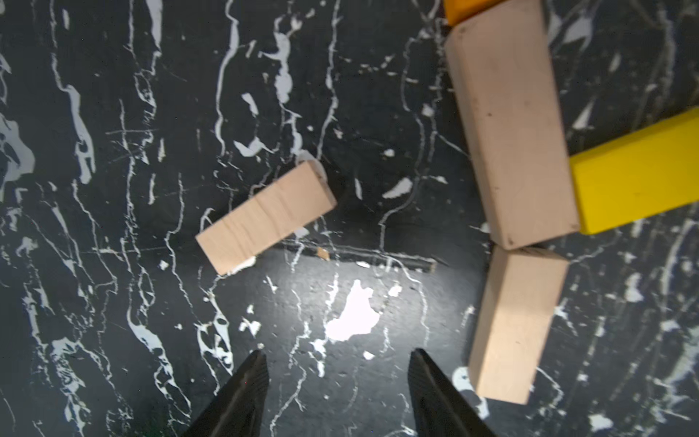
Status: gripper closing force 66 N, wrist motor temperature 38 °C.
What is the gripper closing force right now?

The gripper closing force is 66 N.

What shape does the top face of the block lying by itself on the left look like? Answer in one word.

Rectangle

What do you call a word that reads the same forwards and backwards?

A palindrome

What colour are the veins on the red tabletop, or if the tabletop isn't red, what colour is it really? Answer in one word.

Black

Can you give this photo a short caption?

Plain and painted blocks lie on a dark, white-veined surface beneath a gripper.

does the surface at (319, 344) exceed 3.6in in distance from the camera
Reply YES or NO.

YES

